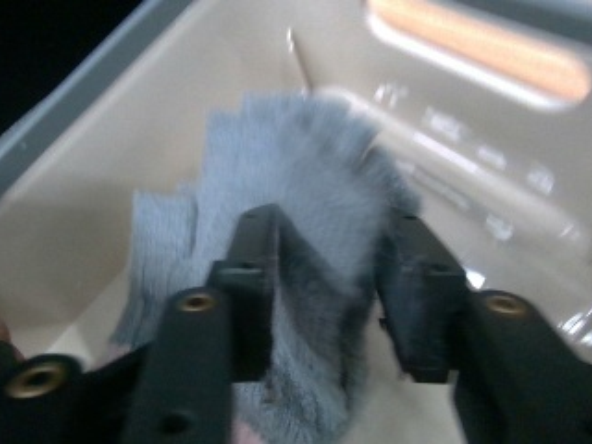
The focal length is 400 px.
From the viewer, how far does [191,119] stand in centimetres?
19.0

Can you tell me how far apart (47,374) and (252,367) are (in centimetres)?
3.5

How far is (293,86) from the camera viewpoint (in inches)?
8.51

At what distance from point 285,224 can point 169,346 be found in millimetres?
57

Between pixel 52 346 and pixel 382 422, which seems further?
pixel 52 346

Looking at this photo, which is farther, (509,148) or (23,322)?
(23,322)

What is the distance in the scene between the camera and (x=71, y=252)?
0.603 feet

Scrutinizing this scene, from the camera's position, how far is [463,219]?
0.572ft

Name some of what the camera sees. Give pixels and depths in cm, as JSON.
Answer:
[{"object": "beige bin wall", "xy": [61, 213], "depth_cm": 17.0}, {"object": "glove", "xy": [302, 213], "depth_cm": 11.3}]

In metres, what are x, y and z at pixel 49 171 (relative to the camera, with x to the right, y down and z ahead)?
(-0.098, -0.020, 0.156)

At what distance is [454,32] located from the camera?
13.3cm

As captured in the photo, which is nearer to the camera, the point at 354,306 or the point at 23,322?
the point at 354,306

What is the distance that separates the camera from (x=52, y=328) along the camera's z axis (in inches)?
7.85

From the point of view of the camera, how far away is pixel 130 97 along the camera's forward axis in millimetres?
162

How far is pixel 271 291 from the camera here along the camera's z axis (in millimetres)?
78

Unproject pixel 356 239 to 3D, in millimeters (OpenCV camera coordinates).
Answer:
(15, 4, 102)

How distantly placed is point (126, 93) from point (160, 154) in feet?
0.116

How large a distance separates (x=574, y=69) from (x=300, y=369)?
112 millimetres
